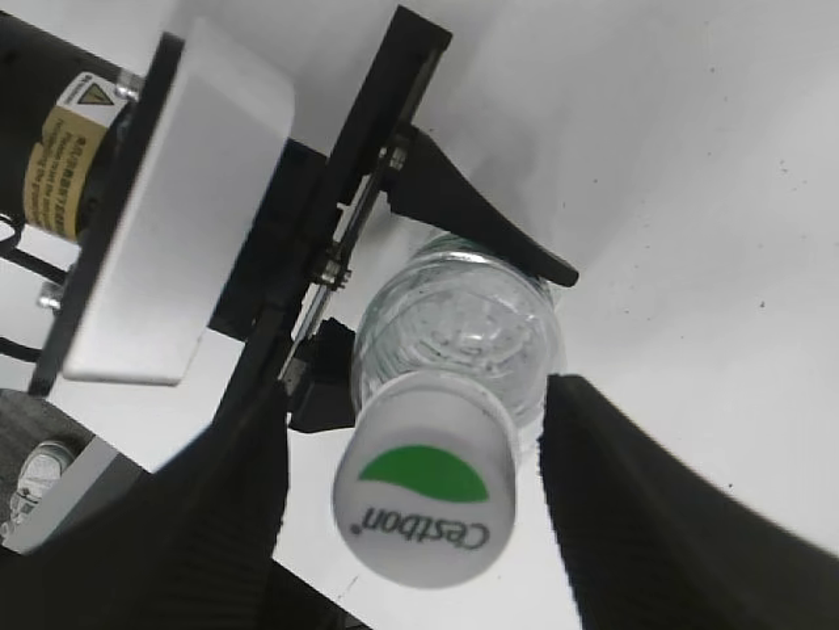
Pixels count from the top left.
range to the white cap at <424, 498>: 10cm
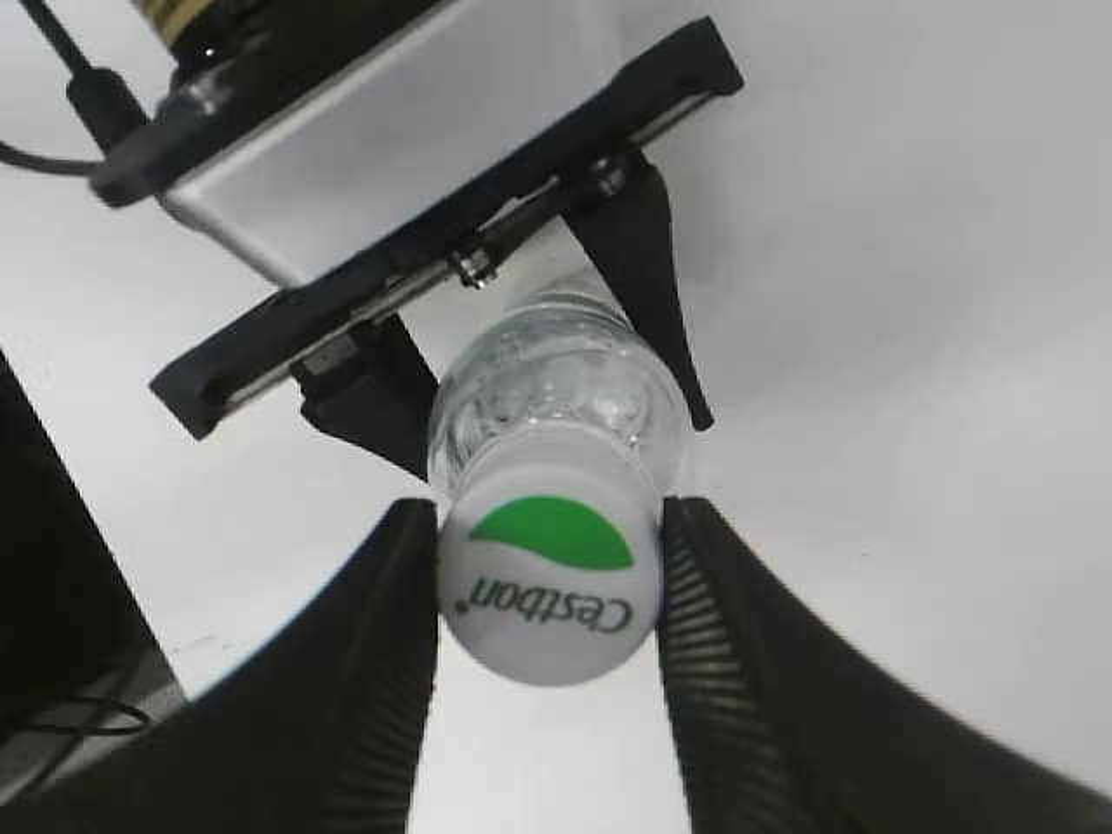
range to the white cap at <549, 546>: 11cm
